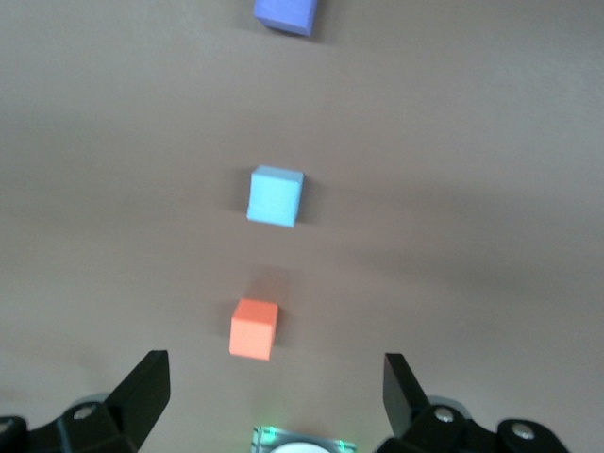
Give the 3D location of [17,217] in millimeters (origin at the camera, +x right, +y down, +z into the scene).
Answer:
(-448, -16, 565)

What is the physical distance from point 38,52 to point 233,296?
17.00 inches

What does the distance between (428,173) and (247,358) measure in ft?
1.390

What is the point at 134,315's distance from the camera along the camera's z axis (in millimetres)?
615

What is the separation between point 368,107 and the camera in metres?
0.475

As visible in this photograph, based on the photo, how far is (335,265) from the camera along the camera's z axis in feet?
1.830

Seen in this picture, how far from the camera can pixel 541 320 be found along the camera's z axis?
566mm

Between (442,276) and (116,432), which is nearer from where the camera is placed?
(116,432)

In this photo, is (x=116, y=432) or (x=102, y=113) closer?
(x=116, y=432)

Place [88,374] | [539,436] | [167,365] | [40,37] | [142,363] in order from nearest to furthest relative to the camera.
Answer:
[539,436], [142,363], [167,365], [40,37], [88,374]

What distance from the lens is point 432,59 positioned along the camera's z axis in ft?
1.480

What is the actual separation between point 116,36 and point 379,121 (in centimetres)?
35.8

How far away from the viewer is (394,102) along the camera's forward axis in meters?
0.471

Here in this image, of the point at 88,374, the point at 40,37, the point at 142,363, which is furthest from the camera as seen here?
the point at 88,374

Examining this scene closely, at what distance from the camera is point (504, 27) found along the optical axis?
0.434m

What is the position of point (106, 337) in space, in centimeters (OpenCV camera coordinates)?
(-34.7, 19.2, 63.5)

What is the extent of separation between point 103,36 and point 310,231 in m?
0.376

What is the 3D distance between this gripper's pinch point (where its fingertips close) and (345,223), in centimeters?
38.2

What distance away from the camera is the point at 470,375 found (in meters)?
0.610

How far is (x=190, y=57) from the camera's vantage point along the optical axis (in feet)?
1.536

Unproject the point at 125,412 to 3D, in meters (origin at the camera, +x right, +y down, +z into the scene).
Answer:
(-0.056, 0.058, 0.113)

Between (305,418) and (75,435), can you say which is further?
(305,418)

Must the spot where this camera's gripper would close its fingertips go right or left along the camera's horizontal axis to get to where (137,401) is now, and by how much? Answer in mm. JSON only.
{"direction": "left", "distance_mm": 45}

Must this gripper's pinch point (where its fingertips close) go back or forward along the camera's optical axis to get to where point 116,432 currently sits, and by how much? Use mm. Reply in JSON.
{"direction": "back", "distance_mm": 55}

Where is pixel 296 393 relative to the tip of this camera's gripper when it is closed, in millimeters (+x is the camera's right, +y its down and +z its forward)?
(-3, 235, 486)

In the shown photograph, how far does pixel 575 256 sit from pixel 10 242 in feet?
2.845

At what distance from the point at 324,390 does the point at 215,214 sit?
0.363 metres
